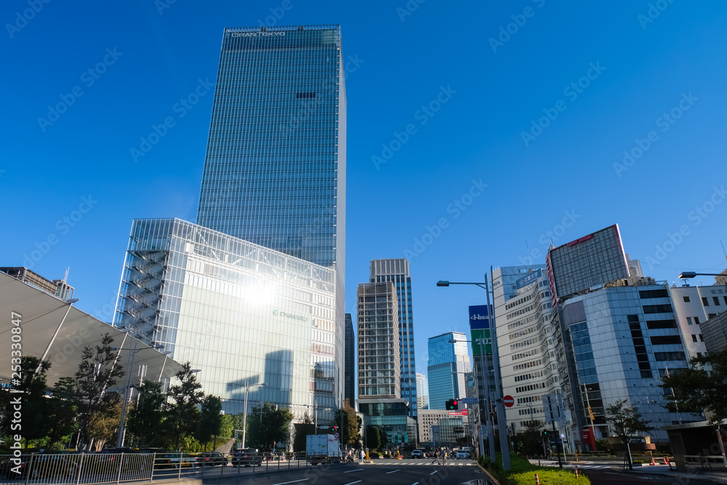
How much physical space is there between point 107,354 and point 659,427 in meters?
85.7

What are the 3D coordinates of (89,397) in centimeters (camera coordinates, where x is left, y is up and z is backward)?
(2103, -1186, -3388)

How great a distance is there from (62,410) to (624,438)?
159 ft

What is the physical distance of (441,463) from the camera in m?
54.6

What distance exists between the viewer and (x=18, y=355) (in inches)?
1157

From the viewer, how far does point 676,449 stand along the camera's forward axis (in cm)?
3638

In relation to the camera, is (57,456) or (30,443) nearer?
(57,456)

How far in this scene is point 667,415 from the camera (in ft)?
255

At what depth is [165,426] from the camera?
44.2 meters

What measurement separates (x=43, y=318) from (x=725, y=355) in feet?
126

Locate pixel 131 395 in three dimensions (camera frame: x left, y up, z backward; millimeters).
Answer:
(34215, -22489, -65125)

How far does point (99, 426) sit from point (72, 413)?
19.5 m

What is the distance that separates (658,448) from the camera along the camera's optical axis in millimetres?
75688

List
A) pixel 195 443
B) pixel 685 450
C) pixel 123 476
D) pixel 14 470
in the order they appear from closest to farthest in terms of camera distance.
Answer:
1. pixel 14 470
2. pixel 123 476
3. pixel 685 450
4. pixel 195 443

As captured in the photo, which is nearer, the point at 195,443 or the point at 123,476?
the point at 123,476

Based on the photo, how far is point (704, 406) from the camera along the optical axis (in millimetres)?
22281

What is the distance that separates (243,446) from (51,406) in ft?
143

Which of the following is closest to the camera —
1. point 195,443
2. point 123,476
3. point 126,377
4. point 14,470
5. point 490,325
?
point 14,470

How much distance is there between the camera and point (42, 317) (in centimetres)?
2755

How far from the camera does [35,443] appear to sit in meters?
44.1

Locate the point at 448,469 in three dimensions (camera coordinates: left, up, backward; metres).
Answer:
(-7.72, -20.68, -40.31)

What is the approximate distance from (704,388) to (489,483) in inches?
462

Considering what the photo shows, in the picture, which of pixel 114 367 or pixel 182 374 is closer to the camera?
pixel 114 367
